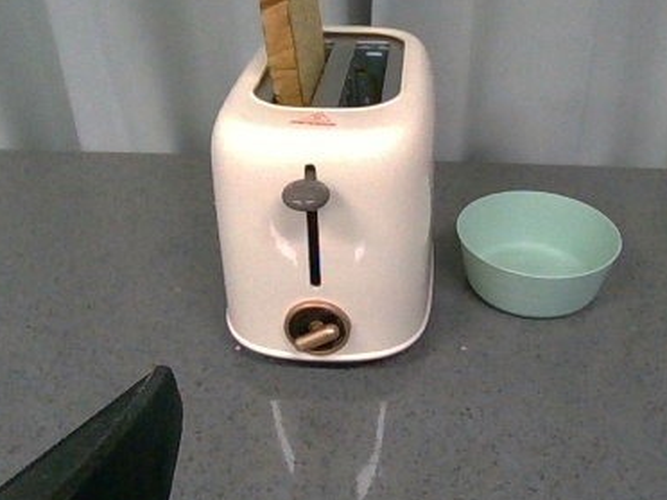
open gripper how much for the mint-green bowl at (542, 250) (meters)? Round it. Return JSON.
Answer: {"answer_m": 0.11}
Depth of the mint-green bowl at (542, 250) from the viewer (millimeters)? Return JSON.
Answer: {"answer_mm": 579}
